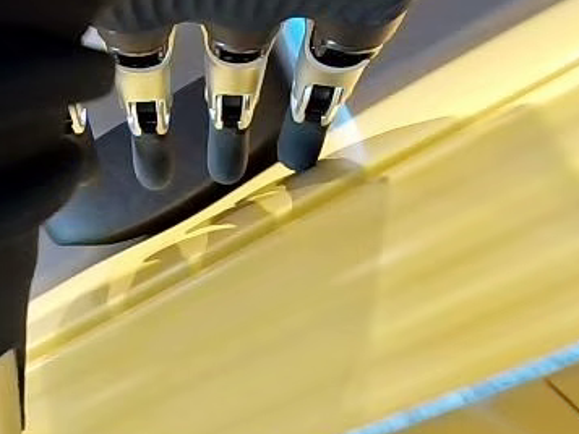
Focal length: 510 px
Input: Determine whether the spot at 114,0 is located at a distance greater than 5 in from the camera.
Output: No
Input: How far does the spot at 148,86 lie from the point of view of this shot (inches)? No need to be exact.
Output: 6 in, roughly.
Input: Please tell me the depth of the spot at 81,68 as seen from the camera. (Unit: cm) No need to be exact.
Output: Its depth is about 6 cm.
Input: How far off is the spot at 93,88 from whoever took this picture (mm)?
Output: 62 mm, roughly.
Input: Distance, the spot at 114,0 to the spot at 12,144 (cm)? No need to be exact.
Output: Roughly 2 cm in a straight line.
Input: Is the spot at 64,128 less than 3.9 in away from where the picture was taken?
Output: Yes
